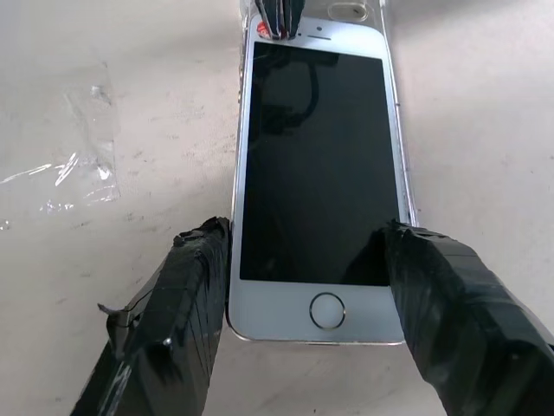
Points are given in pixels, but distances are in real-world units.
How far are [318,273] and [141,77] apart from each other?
0.337ft

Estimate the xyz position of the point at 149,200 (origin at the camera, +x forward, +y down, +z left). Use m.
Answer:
(0.121, -0.002, 0.044)

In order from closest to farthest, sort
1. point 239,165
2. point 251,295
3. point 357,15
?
point 251,295 → point 239,165 → point 357,15

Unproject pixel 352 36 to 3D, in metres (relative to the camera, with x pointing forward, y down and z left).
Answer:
(0.136, -0.068, -0.032)

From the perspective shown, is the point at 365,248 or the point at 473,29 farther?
the point at 473,29

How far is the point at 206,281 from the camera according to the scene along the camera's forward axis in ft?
0.236

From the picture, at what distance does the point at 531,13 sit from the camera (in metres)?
0.155

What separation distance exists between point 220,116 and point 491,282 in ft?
0.339

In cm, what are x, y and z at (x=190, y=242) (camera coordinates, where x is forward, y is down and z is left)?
(8.2, 0.8, 2.0)

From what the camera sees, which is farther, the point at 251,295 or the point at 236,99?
the point at 236,99

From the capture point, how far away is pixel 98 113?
129mm

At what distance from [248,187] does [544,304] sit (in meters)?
0.111

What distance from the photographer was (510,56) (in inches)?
5.81

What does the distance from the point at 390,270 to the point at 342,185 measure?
32 millimetres

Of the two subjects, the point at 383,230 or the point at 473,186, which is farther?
the point at 473,186

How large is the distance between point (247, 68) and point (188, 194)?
0.174ft

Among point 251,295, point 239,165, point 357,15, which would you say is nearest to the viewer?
point 251,295

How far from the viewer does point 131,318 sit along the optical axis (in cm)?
6.0

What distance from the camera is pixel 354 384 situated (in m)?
0.101

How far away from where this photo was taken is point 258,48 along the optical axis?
0.432 ft

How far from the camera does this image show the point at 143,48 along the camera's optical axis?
13.8cm

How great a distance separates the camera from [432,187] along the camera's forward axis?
0.410 ft

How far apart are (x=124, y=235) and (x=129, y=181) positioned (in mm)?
20
